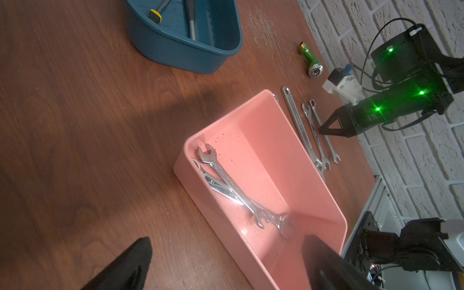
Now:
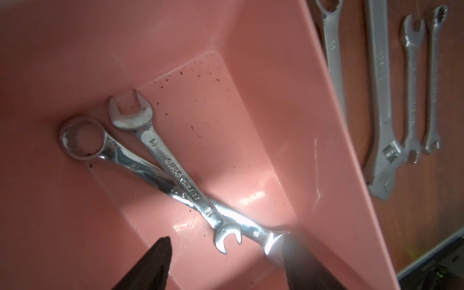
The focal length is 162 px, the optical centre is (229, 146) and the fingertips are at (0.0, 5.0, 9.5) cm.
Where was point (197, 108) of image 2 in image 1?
[232, 150]
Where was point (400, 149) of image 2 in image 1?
[321, 163]
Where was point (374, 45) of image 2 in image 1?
[294, 115]
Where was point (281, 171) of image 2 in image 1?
[275, 180]
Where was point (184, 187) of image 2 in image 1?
[236, 192]
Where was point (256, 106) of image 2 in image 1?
[259, 146]
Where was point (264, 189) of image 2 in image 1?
[269, 191]
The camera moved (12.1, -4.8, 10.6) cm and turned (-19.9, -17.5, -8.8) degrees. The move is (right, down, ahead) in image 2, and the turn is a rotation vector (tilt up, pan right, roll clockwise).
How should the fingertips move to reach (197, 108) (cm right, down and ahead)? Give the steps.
In image 1: (232, 150)
Lens distortion: small
With the camera's turn undone = (232, 150) rotated by (19.9, 17.5, 8.8) degrees = (289, 95)
Shift in x = 289 - 197 = 92 px
Pixels from centre = 289 - 229 = 60 px
Depth = (focal length * move right - pixels from centre * move ahead) / shift = (162 * 12.1 - 60 * 10.6) / 92 = (1960.2 - 636) / 92 = 1324.2 / 92 = 14.4 cm
Right of the camera: about -2.8 cm
Down from the camera: about -3.1 cm
From the fingertips = (right, down, depth) - fingertips = (-2.8, -3.1, 14.4) - (0.0, 5.0, 9.5) = (-2.8, -8.1, 4.9) cm
Would closing now pinch that exact spot? no
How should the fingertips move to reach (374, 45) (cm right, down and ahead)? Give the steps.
In image 1: (294, 115)
Lens distortion: small, but non-square pixels can throw off triangulation
Depth by eye: about 18.2 cm
Right of the camera: about 16.3 cm
Down from the camera: about -10.7 cm
From the fingertips = (right, down, depth) - fingertips = (16.3, -10.7, 18.2) - (0.0, 5.0, 9.5) = (16.3, -15.7, 8.7) cm
Would closing now pinch that exact spot? no
